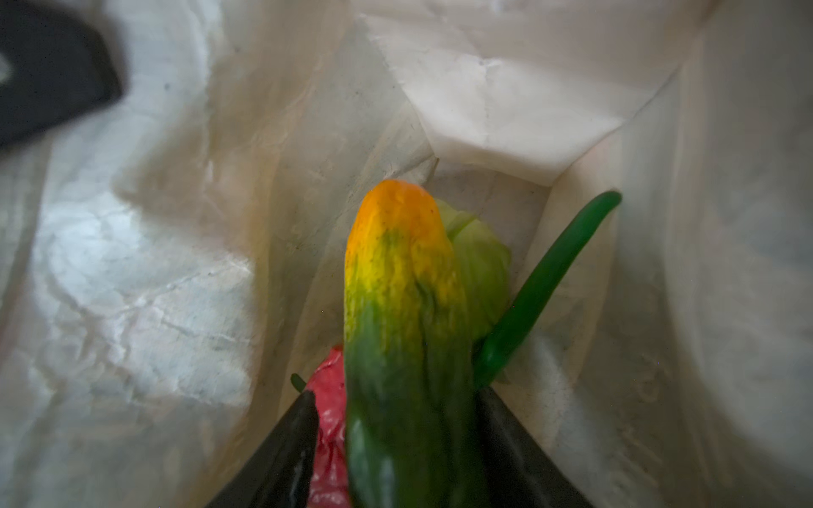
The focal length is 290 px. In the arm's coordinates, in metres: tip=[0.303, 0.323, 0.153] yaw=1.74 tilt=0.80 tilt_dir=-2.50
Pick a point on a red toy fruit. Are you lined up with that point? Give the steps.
Red toy fruit: at (327, 396)
Spot straight below the gripper: (392, 404)
Gap right in the picture ≈ -0.038 m
Gap up in the picture ≈ -0.005 m, after correcting for the viewing angle (in raw pixels, the point is above the landing spot)
Picture right, in the arm's axes = (cos(yaw), sin(yaw)) = (cos(1.74), sin(1.74)) = (-0.168, 0.986)
Picture up, in the arm's axes = (-sin(yaw), cos(yaw)) = (-0.986, -0.168)
Move = gap right × picture right + gap up × picture up = -0.038 × (-0.168, 0.986) + (-0.005) × (-0.986, -0.168) = (0.011, -0.037) m
Target = tip + move = (0.303, 0.323) + (0.011, -0.037) = (0.314, 0.286) m
Distance to move = √(0.011² + (-0.037)²) = 0.039 m
Lined up (within 0.02 m)? 0.039 ≥ 0.02, so no
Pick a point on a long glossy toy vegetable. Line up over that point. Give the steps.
Long glossy toy vegetable: at (405, 307)
Spot straight below the gripper: (392, 404)
Gap right in the picture ≈ 0.010 m
Gap up in the picture ≈ 0.030 m
Picture right, in the arm's axes = (cos(yaw), sin(yaw)) = (cos(1.74), sin(1.74)) = (-0.168, 0.986)
Picture up, in the arm's axes = (-sin(yaw), cos(yaw)) = (-0.986, -0.168)
Move = gap right × picture right + gap up × picture up = 0.010 × (-0.168, 0.986) + 0.030 × (-0.986, -0.168) = (-0.031, 0.005) m
Target = tip + move = (0.303, 0.323) + (-0.031, 0.005) = (0.272, 0.328) m
Distance to move = √((-0.031)² + 0.005²) = 0.031 m
Lined up before moving (within 0.02 m)? 0.031 ≥ 0.02, so no
